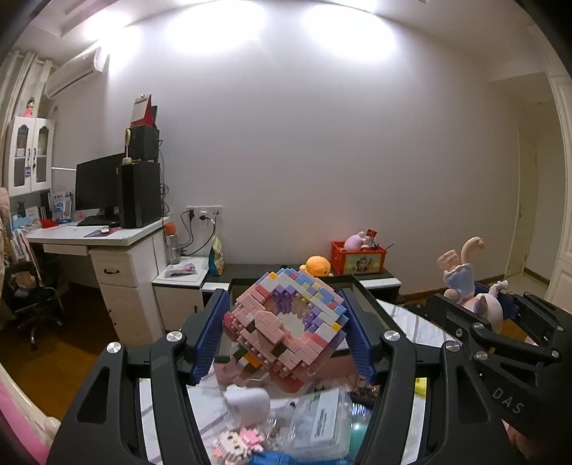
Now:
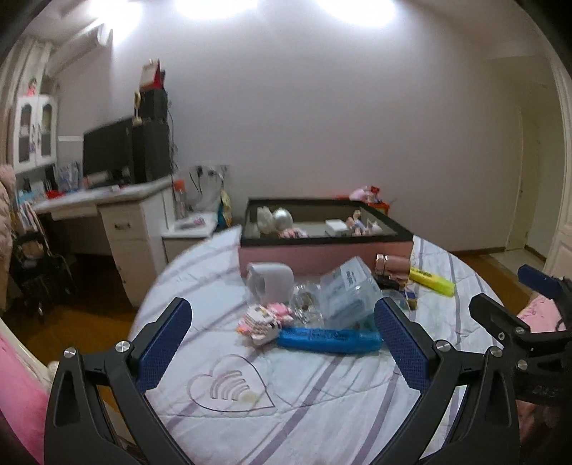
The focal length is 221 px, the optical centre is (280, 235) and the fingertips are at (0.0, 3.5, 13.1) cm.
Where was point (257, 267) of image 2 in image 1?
[232, 397]
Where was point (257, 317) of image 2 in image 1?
[229, 448]
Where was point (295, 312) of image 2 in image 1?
[266, 440]
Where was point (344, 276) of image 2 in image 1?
[318, 416]
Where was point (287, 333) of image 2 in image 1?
[257, 458]
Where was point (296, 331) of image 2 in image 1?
[266, 456]
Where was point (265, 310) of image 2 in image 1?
[237, 439]
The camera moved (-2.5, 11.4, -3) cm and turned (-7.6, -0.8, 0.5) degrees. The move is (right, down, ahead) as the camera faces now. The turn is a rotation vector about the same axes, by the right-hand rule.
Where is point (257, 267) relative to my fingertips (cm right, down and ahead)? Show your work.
Match in image 1: (232, 397)
Lens distortion: too large to triangulate
Depth ≈ 23.6 cm
Right of the camera = (x − centre x) × depth / focal length = (257 − 280) × 23.6 / 221 = -2.5 cm
Down from the camera = (y − centre y) × depth / focal length = (267 − 235) × 23.6 / 221 = 3.4 cm
From the fingertips = (right, down, depth) − fingertips = (-2.5, 3.4, 23.6) − (0.0, 3.5, 13.1) = (-2.5, -0.1, 10.5) cm
If I closed now, would that point be between the fingertips? no
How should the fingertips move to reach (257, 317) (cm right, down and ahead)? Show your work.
Match in image 1: (229, 448)
Lens distortion: too large to triangulate
Depth ≈ 19.6 cm
Right of the camera ≈ -2.1 cm
Down from the camera ≈ 7.7 cm
From the fingertips = (right, down, depth) − fingertips = (-2.1, 7.7, 19.6) − (0.0, 3.5, 13.1) = (-2.1, 4.2, 6.5) cm
If I closed now, would that point be between the fingertips? no
